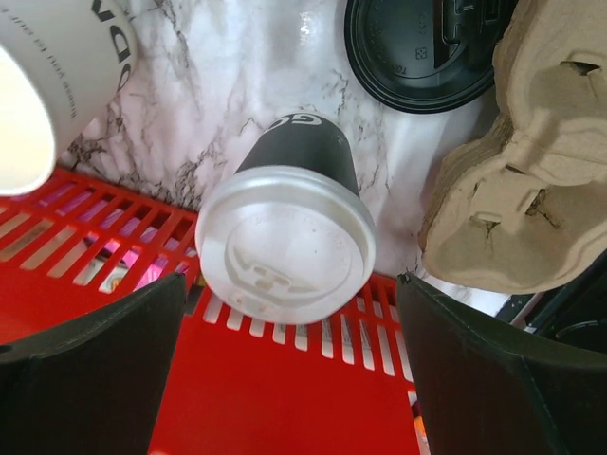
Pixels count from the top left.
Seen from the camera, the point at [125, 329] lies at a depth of 98 mm.
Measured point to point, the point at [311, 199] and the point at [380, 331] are 156 mm apart.
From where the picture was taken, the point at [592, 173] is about 191 mm away.
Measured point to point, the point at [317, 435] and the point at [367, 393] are 45 mm apart.
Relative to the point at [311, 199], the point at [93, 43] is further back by 30 mm.
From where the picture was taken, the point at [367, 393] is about 225 mm away.
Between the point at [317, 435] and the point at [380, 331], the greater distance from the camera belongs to the point at [380, 331].
